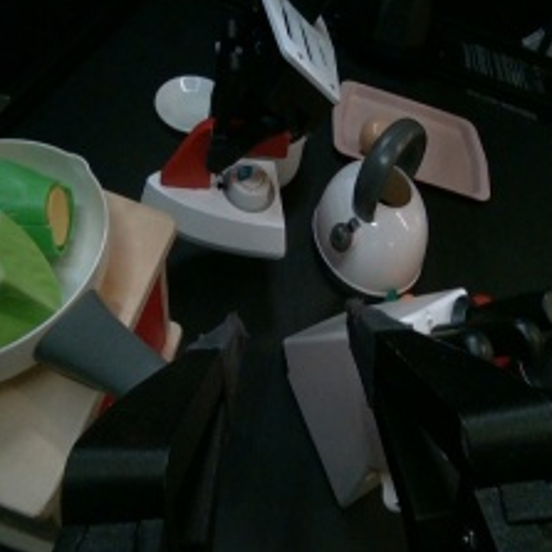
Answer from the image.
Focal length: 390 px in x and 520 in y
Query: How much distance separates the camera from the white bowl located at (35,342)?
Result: The depth is 7.3 inches.
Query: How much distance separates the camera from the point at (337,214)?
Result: The depth is 15.1 inches.
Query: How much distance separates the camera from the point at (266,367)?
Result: The depth is 13.9 inches.
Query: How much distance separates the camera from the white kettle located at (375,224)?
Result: The depth is 14.4 inches.
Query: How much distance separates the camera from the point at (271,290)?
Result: The depth is 15.6 inches.
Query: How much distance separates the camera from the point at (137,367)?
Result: The depth is 7.5 inches.
